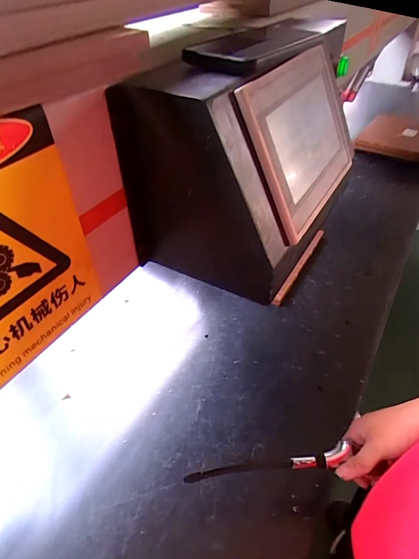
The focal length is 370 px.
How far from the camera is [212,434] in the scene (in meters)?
0.595

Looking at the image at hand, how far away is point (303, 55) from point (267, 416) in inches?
20.52

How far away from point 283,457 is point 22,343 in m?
0.433

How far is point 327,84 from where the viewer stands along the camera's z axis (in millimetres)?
468

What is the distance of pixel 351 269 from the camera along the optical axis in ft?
3.094

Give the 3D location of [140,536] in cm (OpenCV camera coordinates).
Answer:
(-9.2, 34.1, 49.3)

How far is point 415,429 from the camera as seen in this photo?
408 mm

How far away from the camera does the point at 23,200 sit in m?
0.266

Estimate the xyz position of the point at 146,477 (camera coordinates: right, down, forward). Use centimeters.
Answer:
(-9.3, 29.2, 54.8)

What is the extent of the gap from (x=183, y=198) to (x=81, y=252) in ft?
0.349

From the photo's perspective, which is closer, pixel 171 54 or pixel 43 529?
pixel 171 54

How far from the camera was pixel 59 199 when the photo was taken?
297 mm

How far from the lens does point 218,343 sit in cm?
74.5

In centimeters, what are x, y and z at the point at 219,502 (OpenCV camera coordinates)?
(1.5, 31.4, 52.1)

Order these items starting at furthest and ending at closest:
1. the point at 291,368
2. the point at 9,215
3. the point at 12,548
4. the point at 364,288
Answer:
the point at 364,288 → the point at 291,368 → the point at 12,548 → the point at 9,215

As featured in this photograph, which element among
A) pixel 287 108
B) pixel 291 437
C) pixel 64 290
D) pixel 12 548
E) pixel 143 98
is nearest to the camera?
pixel 143 98

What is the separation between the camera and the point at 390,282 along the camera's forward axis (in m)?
0.915

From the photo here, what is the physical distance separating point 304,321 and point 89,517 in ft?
1.725

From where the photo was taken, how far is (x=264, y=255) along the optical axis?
344 millimetres

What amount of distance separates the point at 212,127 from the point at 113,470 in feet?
1.676

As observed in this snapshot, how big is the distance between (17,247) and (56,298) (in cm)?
6.8

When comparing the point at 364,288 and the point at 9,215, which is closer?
the point at 9,215
